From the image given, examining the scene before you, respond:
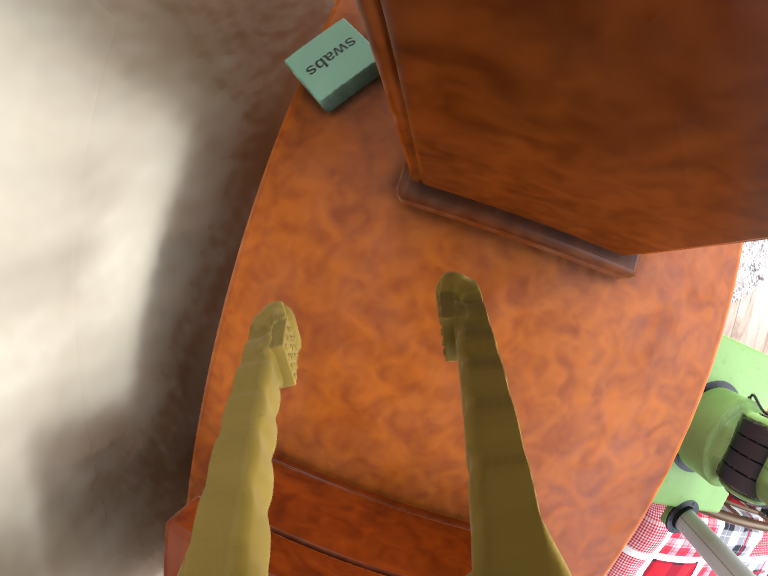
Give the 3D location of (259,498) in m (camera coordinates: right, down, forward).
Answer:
(-0.028, 0.048, 0.078)

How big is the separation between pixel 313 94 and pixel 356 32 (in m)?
0.052

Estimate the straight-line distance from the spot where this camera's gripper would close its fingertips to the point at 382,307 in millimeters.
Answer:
68

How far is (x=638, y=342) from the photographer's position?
0.712 ft

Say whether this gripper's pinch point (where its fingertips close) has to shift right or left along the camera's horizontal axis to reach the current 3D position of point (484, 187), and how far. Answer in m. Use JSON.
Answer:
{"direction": "right", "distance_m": 0.053}

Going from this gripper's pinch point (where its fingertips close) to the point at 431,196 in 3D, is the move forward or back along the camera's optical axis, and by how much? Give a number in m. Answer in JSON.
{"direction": "forward", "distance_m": 0.037}

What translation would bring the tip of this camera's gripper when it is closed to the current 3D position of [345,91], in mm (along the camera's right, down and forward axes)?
(-17, -138, 57)

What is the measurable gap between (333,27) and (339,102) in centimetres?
5.4

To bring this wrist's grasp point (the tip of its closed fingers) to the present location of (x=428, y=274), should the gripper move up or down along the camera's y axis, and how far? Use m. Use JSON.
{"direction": "up", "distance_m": 0.020}

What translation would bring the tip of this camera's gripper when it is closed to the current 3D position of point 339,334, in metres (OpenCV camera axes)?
(-0.020, 0.017, 0.072)

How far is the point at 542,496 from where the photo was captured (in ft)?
0.747

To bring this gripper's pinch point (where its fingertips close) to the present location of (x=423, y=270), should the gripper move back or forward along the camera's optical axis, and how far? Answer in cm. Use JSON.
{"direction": "forward", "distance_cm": 6.3}

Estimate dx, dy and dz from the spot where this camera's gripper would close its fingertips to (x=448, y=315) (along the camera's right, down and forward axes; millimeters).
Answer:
(30, -2, -37)

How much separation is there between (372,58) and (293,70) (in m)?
0.052

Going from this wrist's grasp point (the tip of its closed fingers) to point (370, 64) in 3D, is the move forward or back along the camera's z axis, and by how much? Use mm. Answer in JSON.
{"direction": "forward", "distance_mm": 45}

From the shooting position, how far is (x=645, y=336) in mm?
216

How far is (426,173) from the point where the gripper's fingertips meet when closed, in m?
0.073

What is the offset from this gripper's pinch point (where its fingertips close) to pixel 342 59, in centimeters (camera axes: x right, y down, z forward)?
(-1.9, -15.7, 4.7)

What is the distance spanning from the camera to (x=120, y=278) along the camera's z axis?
0.245m

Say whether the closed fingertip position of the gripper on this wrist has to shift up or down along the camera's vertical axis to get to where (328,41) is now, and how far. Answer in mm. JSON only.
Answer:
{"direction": "up", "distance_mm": 173}
